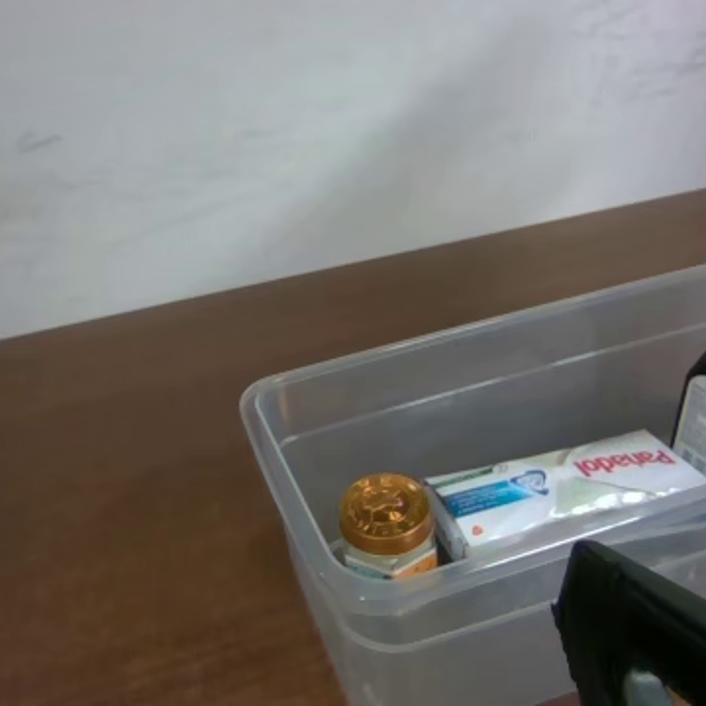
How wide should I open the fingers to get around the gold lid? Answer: approx. 3.8 cm
